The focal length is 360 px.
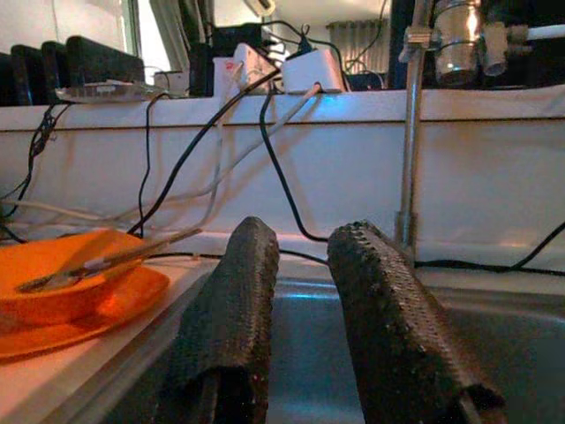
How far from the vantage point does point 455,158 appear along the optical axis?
44.8 centimetres

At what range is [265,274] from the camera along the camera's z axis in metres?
0.08

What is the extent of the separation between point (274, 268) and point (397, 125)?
0.41 metres

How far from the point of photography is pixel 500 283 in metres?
0.43

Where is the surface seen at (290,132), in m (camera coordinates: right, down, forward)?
(0.018, -0.105, 0.490)

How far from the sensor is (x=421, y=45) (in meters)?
0.23

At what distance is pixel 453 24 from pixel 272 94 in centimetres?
27.1

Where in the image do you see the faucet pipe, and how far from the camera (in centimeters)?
[410, 149], 40.7 centimeters

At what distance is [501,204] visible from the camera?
0.45 metres

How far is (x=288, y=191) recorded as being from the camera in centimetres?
42.6

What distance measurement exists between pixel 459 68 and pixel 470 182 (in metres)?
0.28

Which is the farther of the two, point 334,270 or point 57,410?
point 57,410

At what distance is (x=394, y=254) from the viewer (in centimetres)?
8.0

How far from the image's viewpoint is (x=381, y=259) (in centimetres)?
7.6

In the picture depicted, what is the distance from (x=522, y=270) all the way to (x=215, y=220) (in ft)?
1.40

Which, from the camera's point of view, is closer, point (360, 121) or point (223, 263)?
point (223, 263)

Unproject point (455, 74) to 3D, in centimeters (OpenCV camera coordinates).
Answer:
(11.2, -8.4, 22.1)

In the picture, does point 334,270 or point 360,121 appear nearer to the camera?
point 334,270
